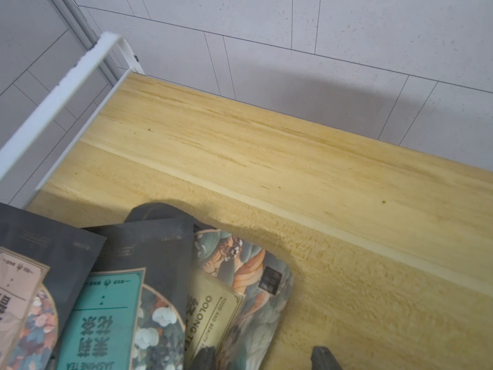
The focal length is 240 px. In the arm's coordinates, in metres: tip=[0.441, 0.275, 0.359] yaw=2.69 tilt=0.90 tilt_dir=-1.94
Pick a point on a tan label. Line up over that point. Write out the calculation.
Tan label: pixel (214, 303)
Where the gripper would land: (264, 358)
Offset right in the picture ≈ -0.021 m
Offset up in the picture ≈ 0.020 m
Picture right, in the arm's axes = (cos(yaw), sin(yaw)) = (cos(2.69), sin(2.69)) = (-0.900, 0.436)
Picture up, in the arm's axes = (-sin(yaw), cos(yaw)) = (-0.436, -0.900)
Move = offset right × picture right + offset up × picture up = -0.021 × (-0.900, 0.436) + 0.020 × (-0.436, -0.900) = (0.010, -0.027) m
Target = tip + move = (0.441, 0.275) + (0.010, -0.027) = (0.451, 0.248) m
Length of the move = √(0.010² + (-0.027)²) = 0.029 m
Lined up to begin with (within 0.02 m)? 0.029 ≥ 0.02, so no
